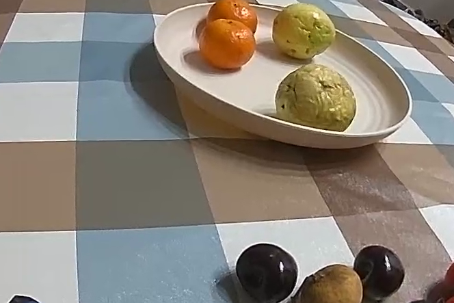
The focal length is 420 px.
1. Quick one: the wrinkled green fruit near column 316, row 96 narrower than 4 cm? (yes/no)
no
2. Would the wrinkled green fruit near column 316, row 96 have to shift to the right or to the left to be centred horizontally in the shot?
left
